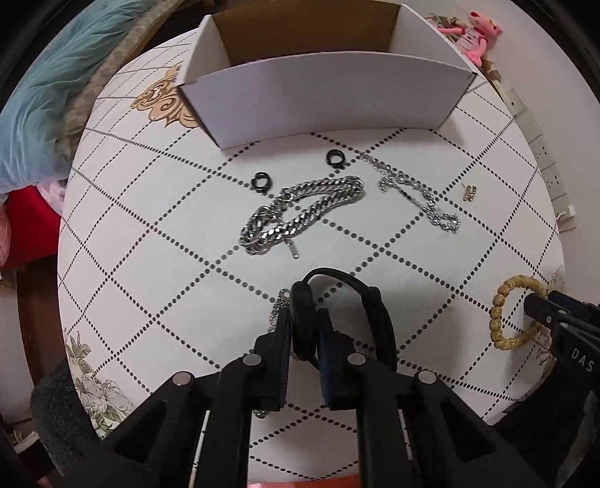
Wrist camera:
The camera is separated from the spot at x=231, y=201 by 14.8 cm.
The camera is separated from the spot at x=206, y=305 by 13.8 cm.
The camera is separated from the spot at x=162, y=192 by 15.3 cm.
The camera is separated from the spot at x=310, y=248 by 14.0 cm.
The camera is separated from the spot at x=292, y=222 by 14.1 cm.
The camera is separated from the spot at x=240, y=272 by 14.0 cm.
